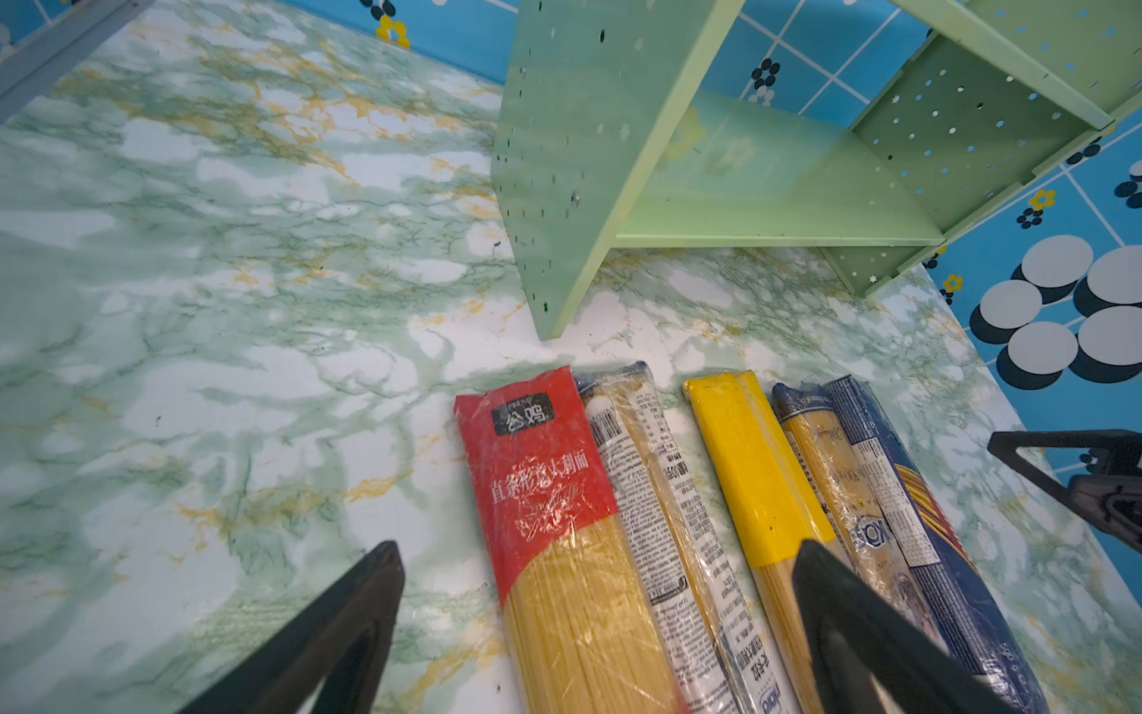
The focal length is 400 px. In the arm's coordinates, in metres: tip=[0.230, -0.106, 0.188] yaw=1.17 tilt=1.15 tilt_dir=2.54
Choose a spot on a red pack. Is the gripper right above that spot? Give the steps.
Red pack: pixel (541, 484)
Going straight down, the gripper lands at: (464, 614)
Gap right in the image ≈ 0.033 m
Gap up in the image ≈ 0.065 m
Image right, in the arm's axes = (cos(yaw), sin(yaw)) = (cos(1.17), sin(1.17)) = (0.390, 0.921)
Image up, in the arm's axes = (-sin(yaw), cos(yaw)) = (-0.921, 0.390)
Move = gap right × image right + gap up × image up = 0.033 × (0.390, 0.921) + 0.065 × (-0.921, 0.390) = (-0.047, 0.056) m
New position = tip + move = (0.230, -0.106) + (-0.047, 0.056) = (0.183, -0.050) m
Distance to move = √((-0.047)² + 0.056²) = 0.073 m
Lined up (within 0.02 m)? 0.073 ≥ 0.02, so no
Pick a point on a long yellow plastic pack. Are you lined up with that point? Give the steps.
Long yellow plastic pack: pixel (775, 509)
Going straight down, the gripper lands at: (464, 614)
Gap right in the image ≈ 0.227 m
Gap up in the image ≈ 0.068 m
Image right, in the arm's axes = (cos(yaw), sin(yaw)) = (cos(1.17), sin(1.17)) = (0.390, 0.921)
Image up, in the arm's axes = (-sin(yaw), cos(yaw)) = (-0.921, 0.390)
Move = gap right × image right + gap up × image up = 0.227 × (0.390, 0.921) + 0.068 × (-0.921, 0.390) = (0.026, 0.236) m
New position = tip + move = (0.230, -0.106) + (0.026, 0.236) = (0.256, 0.130) m
Distance to move = √(0.026² + 0.236²) = 0.237 m
Lined up (within 0.02 m)? 0.237 ≥ 0.02, so no
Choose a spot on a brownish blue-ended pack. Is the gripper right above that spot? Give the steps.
Brownish blue-ended pack: pixel (969, 620)
Going straight down, the gripper lands at: (464, 614)
Gap right in the image ≈ 0.379 m
Gap up in the image ≈ -0.001 m
Image right, in the arm's axes = (cos(yaw), sin(yaw)) = (cos(1.17), sin(1.17)) = (0.390, 0.921)
Image up, in the arm's axes = (-sin(yaw), cos(yaw)) = (-0.921, 0.390)
Move = gap right × image right + gap up × image up = 0.379 × (0.390, 0.921) + (-0.001) × (-0.921, 0.390) = (0.149, 0.349) m
New position = tip + move = (0.230, -0.106) + (0.149, 0.349) = (0.379, 0.243) m
Distance to move = √(0.149² + 0.349²) = 0.379 m
Lined up (within 0.02 m)? 0.379 ≥ 0.02, so no
